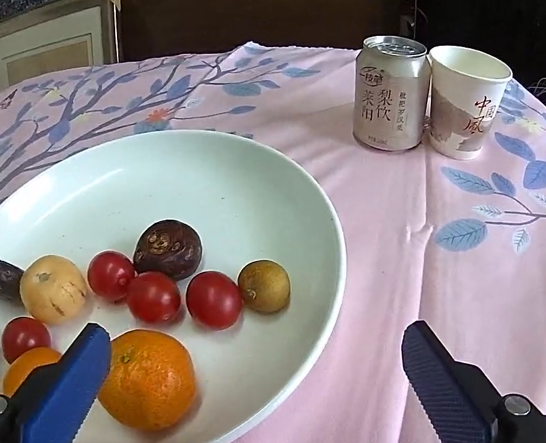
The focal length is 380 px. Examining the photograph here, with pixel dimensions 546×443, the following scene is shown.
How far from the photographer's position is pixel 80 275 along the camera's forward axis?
0.20 meters

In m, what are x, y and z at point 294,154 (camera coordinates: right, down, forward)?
(0.018, -0.056, 0.321)

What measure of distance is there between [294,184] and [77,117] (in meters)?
0.32

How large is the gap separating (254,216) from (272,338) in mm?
94

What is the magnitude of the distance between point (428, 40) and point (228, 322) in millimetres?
951

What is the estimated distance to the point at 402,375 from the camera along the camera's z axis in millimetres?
175

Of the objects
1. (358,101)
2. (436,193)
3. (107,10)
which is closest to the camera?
(436,193)

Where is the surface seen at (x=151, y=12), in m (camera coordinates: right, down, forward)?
(-0.360, -0.631, 0.981)

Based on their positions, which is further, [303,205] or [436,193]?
[436,193]

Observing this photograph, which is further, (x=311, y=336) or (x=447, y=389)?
(x=311, y=336)

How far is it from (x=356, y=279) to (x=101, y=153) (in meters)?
0.22

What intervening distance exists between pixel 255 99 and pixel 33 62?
1.11 meters

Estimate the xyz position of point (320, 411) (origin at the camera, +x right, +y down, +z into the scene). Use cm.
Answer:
(2.4, 9.2, 16.7)

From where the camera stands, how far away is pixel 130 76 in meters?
0.47

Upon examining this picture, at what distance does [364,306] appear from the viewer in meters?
0.21

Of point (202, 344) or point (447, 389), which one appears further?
point (202, 344)

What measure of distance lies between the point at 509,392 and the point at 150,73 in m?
0.51

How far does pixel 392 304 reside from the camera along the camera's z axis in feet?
0.68

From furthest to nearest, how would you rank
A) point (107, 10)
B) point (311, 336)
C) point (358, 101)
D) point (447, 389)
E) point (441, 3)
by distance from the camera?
point (107, 10)
point (441, 3)
point (358, 101)
point (311, 336)
point (447, 389)

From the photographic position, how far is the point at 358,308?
20.9cm

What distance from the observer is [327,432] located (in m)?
0.16

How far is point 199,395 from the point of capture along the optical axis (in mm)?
168

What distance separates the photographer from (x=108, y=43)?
99.6cm
